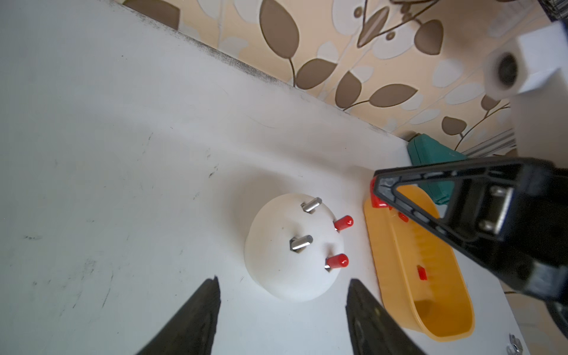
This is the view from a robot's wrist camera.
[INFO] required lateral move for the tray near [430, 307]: Right.
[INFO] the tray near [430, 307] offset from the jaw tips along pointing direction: 6.7 in.
